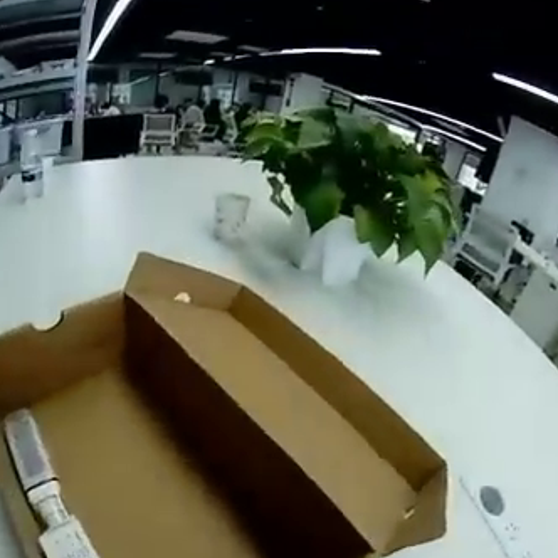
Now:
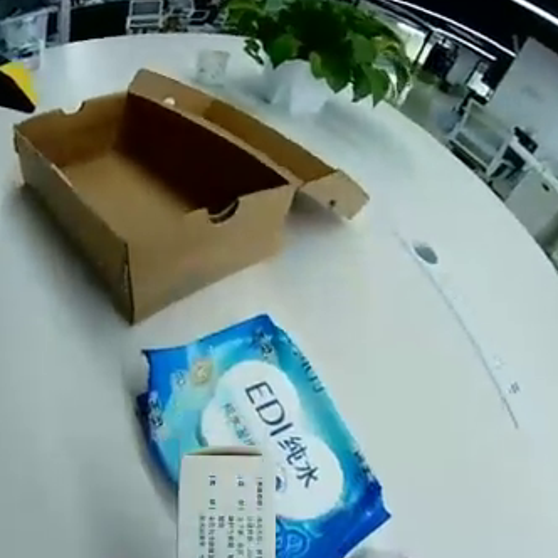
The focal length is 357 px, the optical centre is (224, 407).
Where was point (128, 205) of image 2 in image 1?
[132, 506]
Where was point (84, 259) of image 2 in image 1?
out of view
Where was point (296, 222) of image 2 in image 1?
hidden
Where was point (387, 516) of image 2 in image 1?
out of view
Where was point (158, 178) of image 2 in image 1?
[171, 445]
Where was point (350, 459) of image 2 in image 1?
out of view
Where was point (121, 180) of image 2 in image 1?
[121, 447]
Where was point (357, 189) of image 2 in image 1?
[442, 484]
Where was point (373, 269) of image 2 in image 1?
out of view
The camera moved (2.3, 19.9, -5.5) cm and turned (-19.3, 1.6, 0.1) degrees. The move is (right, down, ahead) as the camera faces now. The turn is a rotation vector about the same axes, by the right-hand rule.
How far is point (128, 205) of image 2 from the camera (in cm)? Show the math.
In image 1: (132, 506)
Lens distortion: too large to triangulate
Depth ≈ 32.3 cm
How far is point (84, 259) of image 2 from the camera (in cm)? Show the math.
In image 1: out of view, so can't triangulate
Depth ≈ 29.1 cm
